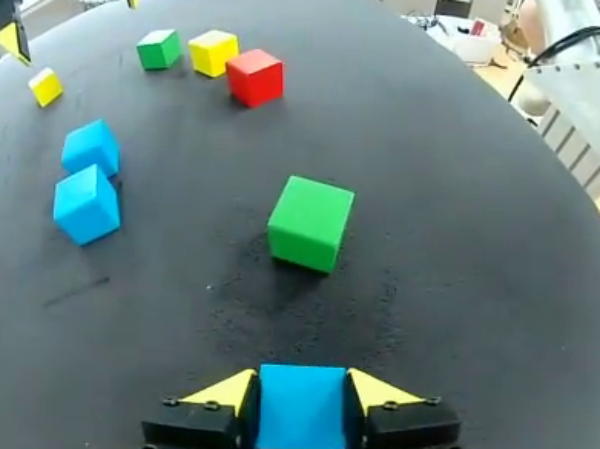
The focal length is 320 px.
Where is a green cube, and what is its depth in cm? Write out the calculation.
Position in the image: (312, 222)
Edges: (296, 264), (319, 183)
Span in pixels = √((319 - 296)² + (264 - 183)²) = 84 px
True span ≈ 3.9 cm
Distance = focal length · true span / span in pixels = 320 · 3.9 / 84 = 14.9 cm
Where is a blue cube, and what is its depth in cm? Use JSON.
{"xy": [301, 406], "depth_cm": 10.1}
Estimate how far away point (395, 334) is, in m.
0.142
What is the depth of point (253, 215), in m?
0.173
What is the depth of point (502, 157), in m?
0.200
